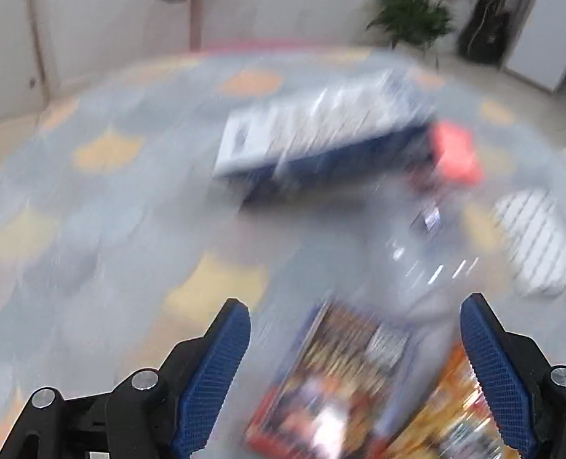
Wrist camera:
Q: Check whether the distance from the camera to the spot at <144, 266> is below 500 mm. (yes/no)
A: yes
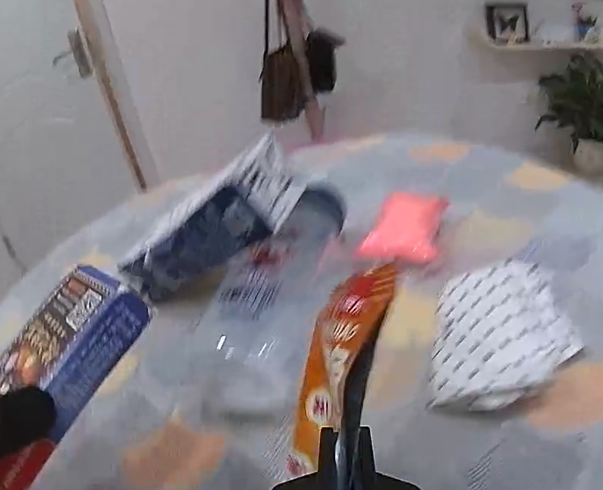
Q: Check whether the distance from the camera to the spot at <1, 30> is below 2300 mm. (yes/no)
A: yes
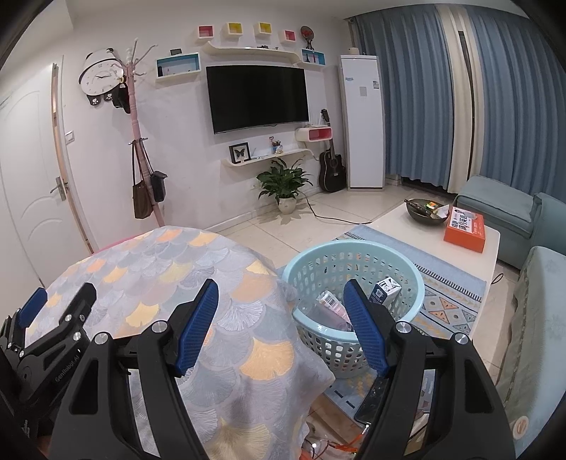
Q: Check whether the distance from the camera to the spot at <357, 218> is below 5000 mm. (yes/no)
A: yes
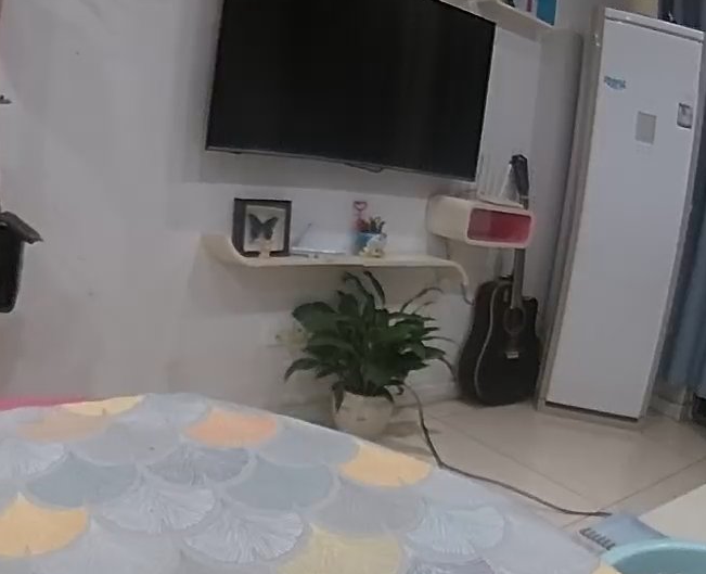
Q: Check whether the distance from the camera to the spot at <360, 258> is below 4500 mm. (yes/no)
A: yes
